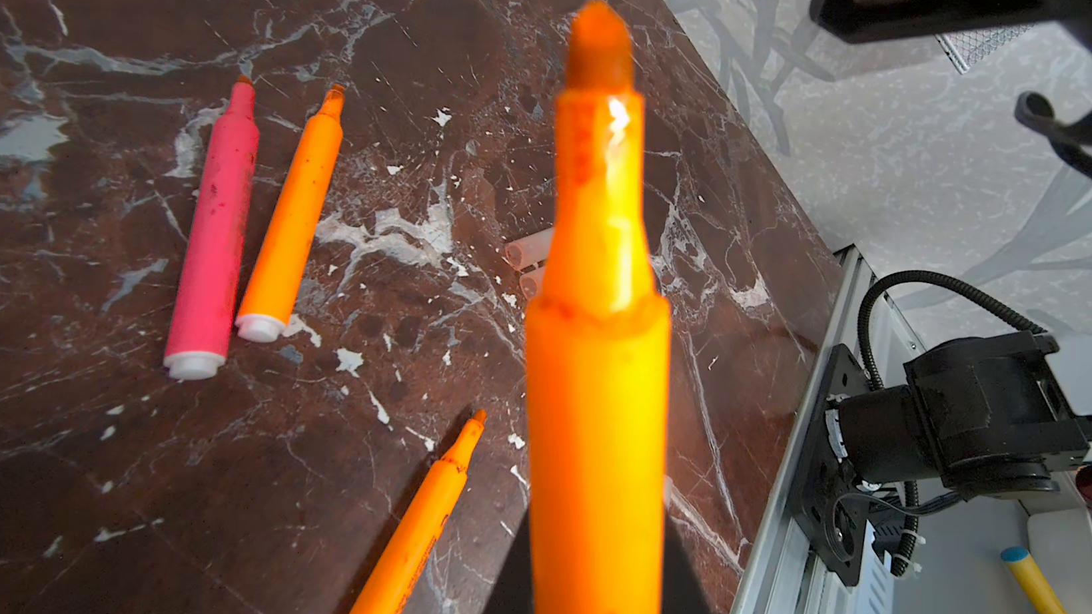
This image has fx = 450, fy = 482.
1. Flicking between left and right images of a stereo camera here, which would appear to jump more: the pink pen at <212, 260> or the orange pen at <599, 324>?
the orange pen
2. Taking horizontal pixel position as a number rising toward the right, does the pink pen at <212, 260> score higher than the orange pen at <599, 324>?
no
3. Which way would a fan aimed from the pink pen at <212, 260> at the orange pen at <599, 324> push the air, left or right as seen by the camera?
right
4. Would the camera flash's light be stronger by the time it reached the pink pen at <212, 260> than at the orange pen at <599, 324>?
no
